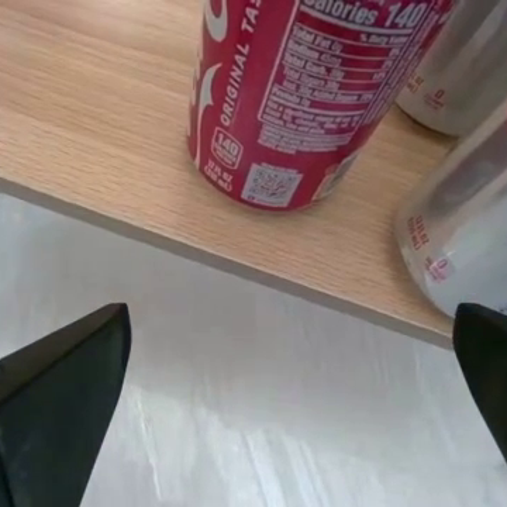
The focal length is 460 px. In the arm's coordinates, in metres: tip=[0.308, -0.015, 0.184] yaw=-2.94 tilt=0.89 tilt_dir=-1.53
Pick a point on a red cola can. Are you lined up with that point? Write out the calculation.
Red cola can: pixel (299, 92)
Spot straight below the gripper: (207, 438)
Offset right in the picture ≈ -0.002 m
Offset up in the picture ≈ 0.062 m
Picture right, in the arm's axes = (cos(yaw), sin(yaw)) = (cos(-2.94), sin(-2.94)) = (-0.980, -0.200)
Picture up, in the arm's axes = (-sin(yaw), cos(yaw)) = (0.200, -0.980)
Move = offset right × picture right + offset up × picture up = -0.002 × (-0.980, -0.200) + 0.062 × (0.200, -0.980) = (0.014, -0.060) m
Target = tip + move = (0.308, -0.015) + (0.014, -0.060) = (0.322, -0.075) m
Length of the move = √(0.014² + (-0.060)²) = 0.062 m
Lined up (within 0.02 m)? 0.062 ≥ 0.02, so no
